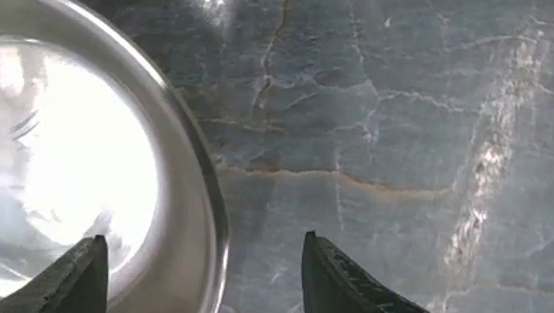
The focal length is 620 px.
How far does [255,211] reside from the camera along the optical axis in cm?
19.4

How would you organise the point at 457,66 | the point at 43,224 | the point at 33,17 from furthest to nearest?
the point at 43,224
the point at 457,66
the point at 33,17

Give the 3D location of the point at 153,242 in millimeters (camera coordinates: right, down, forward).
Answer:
(-40, 27, 192)

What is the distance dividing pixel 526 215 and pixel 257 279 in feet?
0.28

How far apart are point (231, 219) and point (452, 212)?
0.219 ft

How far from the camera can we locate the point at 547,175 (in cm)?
18.2

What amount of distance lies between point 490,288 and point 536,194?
3.3cm

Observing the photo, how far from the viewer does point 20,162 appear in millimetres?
192

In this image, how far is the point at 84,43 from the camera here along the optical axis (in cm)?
15.4

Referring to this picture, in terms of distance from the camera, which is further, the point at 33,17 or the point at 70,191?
the point at 70,191

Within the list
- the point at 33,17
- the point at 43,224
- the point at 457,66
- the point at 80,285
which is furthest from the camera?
the point at 43,224

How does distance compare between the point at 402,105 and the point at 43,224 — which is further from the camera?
the point at 43,224

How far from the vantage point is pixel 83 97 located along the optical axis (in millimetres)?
180

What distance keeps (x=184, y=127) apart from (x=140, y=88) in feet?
0.06

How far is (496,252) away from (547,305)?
0.080ft

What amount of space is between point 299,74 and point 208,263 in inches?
2.35

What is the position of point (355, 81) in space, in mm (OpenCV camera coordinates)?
(21, -21, 178)

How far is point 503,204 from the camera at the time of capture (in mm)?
186

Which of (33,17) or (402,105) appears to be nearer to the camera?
(33,17)

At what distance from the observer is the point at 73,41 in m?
0.16

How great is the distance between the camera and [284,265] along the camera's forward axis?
0.20m

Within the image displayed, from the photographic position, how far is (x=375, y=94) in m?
0.18

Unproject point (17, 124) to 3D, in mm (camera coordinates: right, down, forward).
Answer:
(-82, -10, 187)
